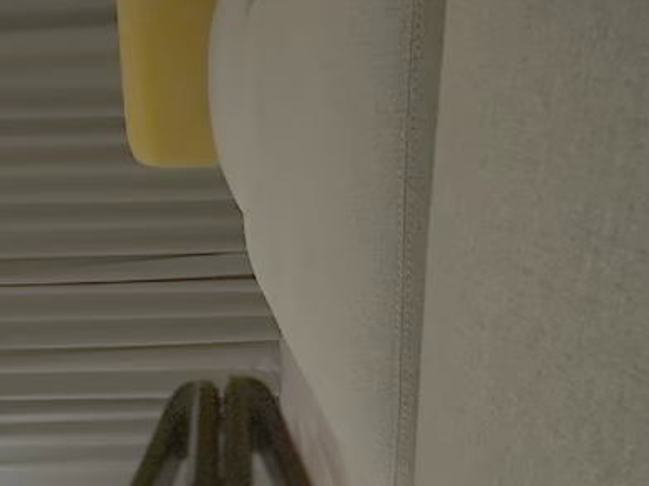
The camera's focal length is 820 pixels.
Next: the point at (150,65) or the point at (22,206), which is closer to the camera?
The point at (150,65).

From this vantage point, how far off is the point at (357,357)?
0.66 meters.

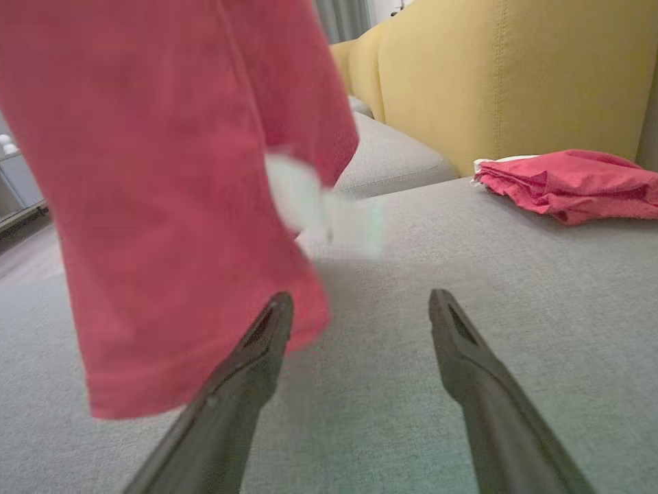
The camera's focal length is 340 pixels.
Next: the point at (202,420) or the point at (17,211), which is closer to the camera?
The point at (202,420).

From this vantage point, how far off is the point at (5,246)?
2.21 meters.

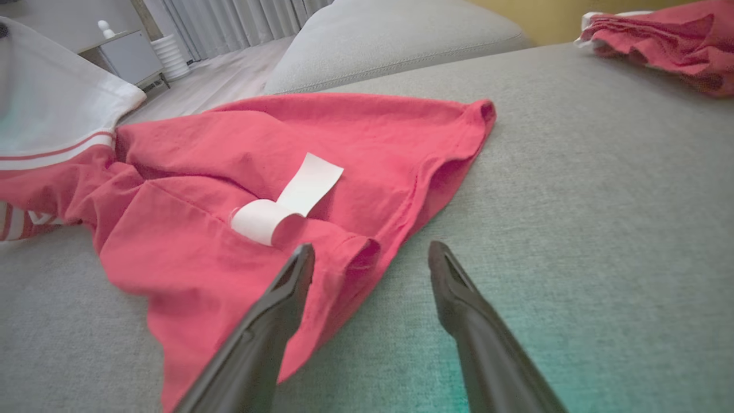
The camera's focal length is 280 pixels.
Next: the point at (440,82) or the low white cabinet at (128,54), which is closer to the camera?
The point at (440,82).

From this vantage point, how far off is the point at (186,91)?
2.20 meters.

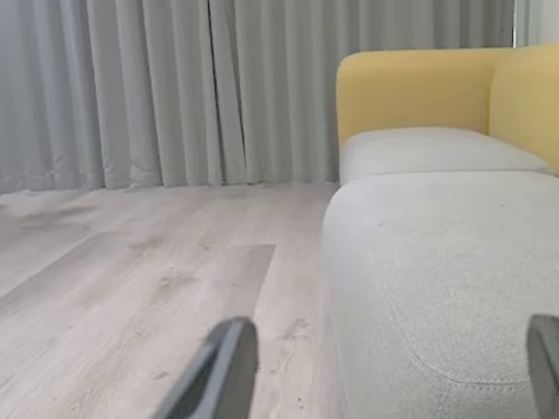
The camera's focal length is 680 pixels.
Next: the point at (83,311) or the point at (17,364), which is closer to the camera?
The point at (17,364).

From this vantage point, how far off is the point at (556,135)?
1.83 meters.

